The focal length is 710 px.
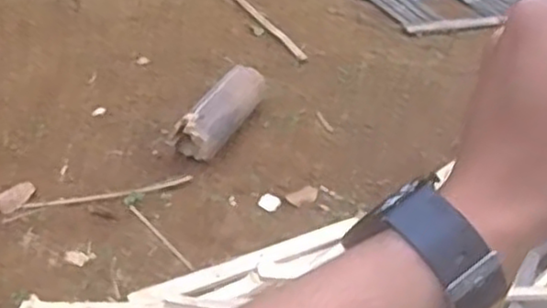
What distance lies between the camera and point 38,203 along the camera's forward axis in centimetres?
136.5

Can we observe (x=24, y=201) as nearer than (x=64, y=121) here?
Yes

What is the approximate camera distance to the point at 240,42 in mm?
2049

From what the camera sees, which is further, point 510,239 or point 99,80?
point 99,80

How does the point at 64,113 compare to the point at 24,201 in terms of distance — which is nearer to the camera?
the point at 24,201

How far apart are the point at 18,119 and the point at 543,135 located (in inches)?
58.60

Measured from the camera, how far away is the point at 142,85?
1774mm

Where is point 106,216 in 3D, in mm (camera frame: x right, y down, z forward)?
(-328, 122, 1371)

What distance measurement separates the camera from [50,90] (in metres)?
1.691

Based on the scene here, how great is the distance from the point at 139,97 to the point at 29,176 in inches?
15.22

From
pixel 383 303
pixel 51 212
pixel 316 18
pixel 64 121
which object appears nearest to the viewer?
pixel 383 303

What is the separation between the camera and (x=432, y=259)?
0.854ft

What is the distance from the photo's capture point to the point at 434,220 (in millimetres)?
266

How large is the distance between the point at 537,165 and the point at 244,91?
4.626 feet

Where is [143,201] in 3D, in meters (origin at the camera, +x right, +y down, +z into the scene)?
(-0.264, 0.097, 1.420)

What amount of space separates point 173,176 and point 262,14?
95.7cm

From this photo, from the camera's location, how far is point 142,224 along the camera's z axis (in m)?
1.382

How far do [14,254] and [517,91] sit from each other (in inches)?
44.25

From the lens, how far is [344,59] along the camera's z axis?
211.0 cm

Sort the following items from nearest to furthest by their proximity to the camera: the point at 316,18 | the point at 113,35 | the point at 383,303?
the point at 383,303
the point at 113,35
the point at 316,18

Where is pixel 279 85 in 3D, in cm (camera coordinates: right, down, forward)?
(1.3, -18.1, 187.2)

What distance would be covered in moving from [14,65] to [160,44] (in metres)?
0.417

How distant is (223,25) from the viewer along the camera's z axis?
2.133 metres
